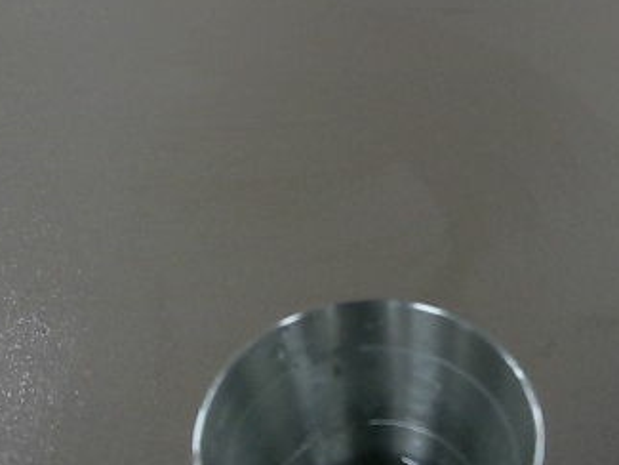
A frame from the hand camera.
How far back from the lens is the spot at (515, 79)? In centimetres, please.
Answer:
Roughly 39.5 centimetres from the viewpoint.
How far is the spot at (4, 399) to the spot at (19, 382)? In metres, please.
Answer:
0.007 metres
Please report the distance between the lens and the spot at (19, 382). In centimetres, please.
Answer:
It's 28.7 centimetres away.
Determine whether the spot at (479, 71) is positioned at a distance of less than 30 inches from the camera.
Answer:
Yes.
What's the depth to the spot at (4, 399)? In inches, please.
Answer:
About 11.1 inches from the camera.
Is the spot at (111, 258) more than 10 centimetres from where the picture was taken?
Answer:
Yes.
